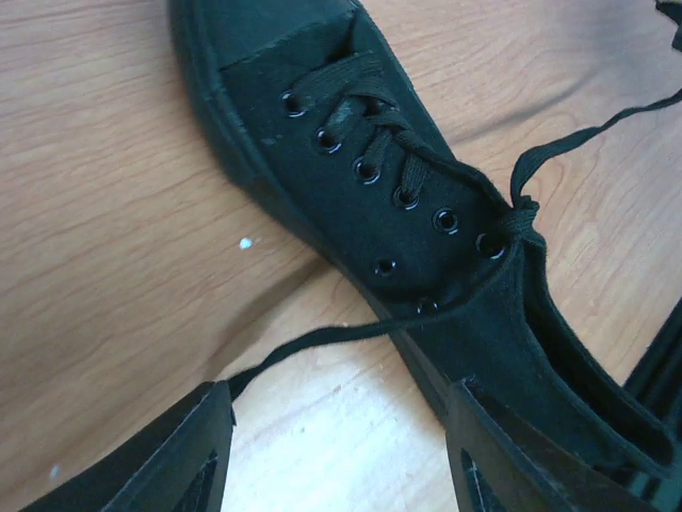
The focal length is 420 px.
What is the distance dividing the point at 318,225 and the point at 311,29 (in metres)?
0.067

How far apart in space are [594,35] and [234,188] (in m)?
0.315

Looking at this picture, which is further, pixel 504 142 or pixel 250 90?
pixel 504 142

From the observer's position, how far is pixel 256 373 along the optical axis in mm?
158

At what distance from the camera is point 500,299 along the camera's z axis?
14.4cm

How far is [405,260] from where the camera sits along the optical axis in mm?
142

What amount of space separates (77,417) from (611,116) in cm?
37.0

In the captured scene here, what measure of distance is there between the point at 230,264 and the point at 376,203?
6.2 centimetres

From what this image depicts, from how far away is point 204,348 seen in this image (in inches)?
5.97

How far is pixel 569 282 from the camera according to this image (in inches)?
9.89

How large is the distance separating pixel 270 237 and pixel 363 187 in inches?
1.93

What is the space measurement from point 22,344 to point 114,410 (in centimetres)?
3.5

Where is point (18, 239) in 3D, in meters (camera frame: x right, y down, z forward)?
(-0.102, -0.006, 0.132)

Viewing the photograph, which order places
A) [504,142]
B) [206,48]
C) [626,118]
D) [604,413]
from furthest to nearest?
1. [626,118]
2. [504,142]
3. [604,413]
4. [206,48]

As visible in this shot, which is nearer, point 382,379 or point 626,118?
point 382,379

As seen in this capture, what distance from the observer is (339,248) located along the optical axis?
0.147m

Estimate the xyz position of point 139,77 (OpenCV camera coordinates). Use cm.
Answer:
(-7.6, -6.9, 15.9)

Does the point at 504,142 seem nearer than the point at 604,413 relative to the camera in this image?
No

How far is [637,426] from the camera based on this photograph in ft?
0.497

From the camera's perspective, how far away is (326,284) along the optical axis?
0.178 metres

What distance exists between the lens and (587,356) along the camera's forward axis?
159 mm

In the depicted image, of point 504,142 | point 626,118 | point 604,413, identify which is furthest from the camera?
point 626,118

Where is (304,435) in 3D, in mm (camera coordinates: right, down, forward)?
(-13, 69, 162)
